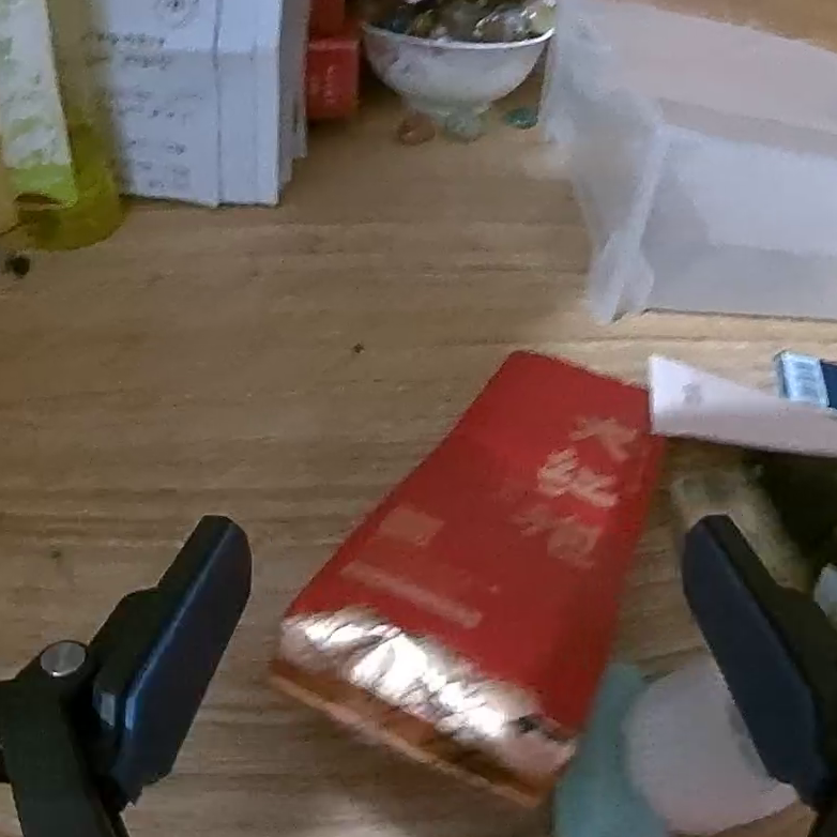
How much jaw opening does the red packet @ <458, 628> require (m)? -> 0.053 m.
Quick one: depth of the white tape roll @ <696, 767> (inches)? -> 3.9 in.
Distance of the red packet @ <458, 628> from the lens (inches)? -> 4.2 in.
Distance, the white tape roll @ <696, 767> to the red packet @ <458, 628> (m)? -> 0.053 m.
